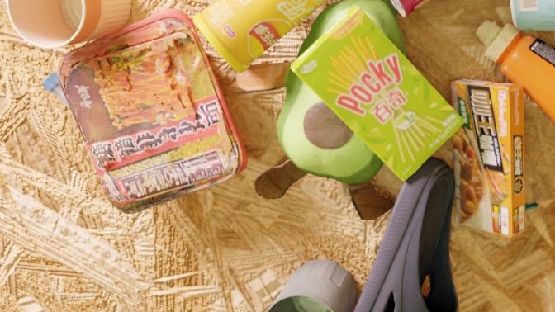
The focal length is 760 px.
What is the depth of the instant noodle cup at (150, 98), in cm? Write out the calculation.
Edge pixels: (115, 33), (184, 195)
Physical span ≈ 18.8 cm
Span in the image = √((184 − 115)² + (195 − 33)²) = 176 px
Depth = focal length × physical span ÷ span in the image = 760 × 18.8 ÷ 176 = 81.2 cm
